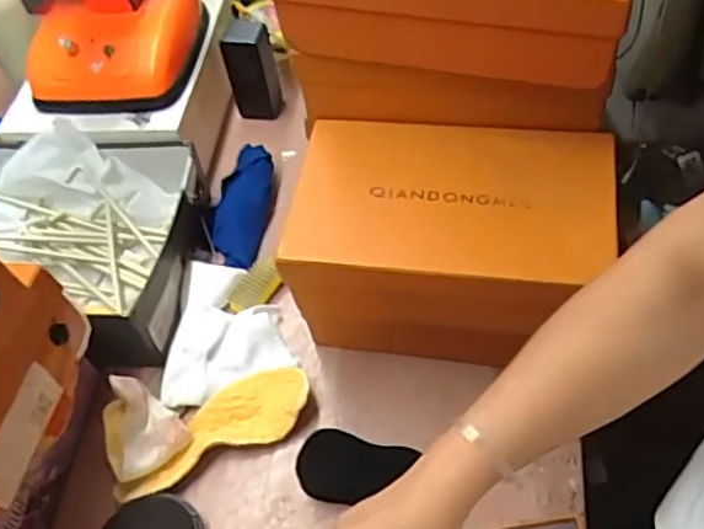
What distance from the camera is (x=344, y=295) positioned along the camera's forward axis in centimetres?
62.7

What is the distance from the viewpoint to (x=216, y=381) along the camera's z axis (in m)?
0.729

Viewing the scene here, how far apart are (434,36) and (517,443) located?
1.080ft

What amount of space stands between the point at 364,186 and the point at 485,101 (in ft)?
0.440

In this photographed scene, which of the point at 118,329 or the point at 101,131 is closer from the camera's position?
the point at 118,329

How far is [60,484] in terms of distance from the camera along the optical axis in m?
0.684

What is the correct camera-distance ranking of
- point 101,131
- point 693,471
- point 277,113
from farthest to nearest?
point 277,113
point 101,131
point 693,471

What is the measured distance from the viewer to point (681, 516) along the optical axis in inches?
17.65

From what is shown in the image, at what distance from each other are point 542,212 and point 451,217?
3.11 inches

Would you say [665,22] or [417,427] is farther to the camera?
[665,22]

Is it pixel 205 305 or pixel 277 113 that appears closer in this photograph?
pixel 205 305

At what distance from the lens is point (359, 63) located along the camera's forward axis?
610 mm

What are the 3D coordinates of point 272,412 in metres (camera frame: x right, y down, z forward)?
(-0.079, 0.148, 0.692)

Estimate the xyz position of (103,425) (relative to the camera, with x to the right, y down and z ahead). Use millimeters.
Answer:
(-244, 158, 694)

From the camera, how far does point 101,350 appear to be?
2.337 ft

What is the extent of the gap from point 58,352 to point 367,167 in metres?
0.308

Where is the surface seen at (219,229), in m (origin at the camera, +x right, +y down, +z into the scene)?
(-0.159, -0.042, 0.836)

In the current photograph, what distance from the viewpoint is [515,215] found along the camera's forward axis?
59.2cm

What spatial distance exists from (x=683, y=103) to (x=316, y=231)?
0.842m

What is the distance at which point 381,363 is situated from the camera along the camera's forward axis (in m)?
0.738

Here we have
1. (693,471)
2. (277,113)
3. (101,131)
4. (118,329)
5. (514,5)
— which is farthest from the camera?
(277,113)

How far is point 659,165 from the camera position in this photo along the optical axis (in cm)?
124.9

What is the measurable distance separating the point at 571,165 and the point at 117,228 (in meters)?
0.533
